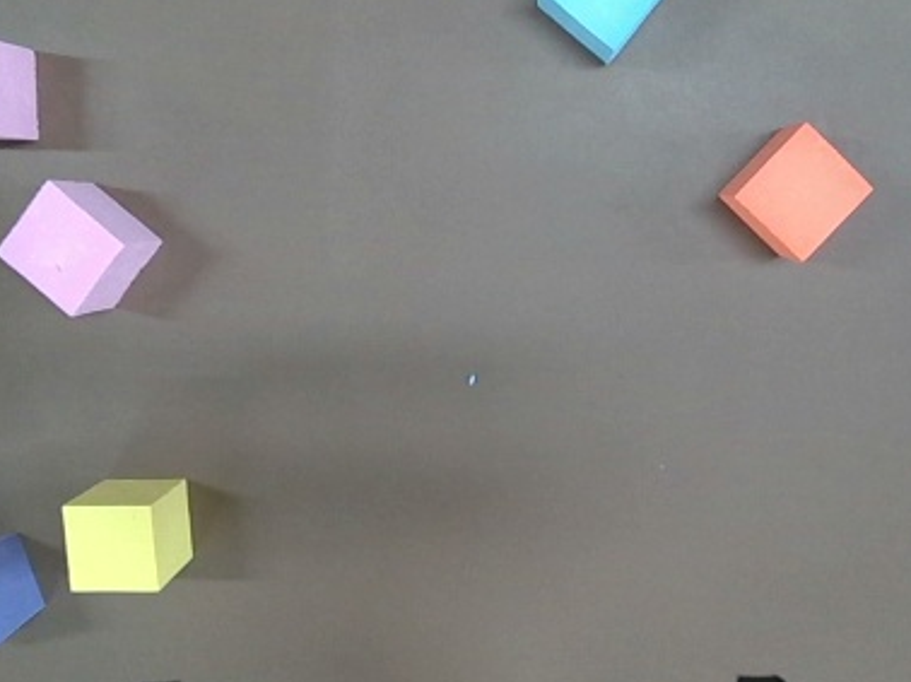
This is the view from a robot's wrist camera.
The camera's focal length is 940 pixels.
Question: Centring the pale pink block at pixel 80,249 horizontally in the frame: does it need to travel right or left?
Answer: right

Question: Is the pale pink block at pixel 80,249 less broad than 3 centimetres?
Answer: no

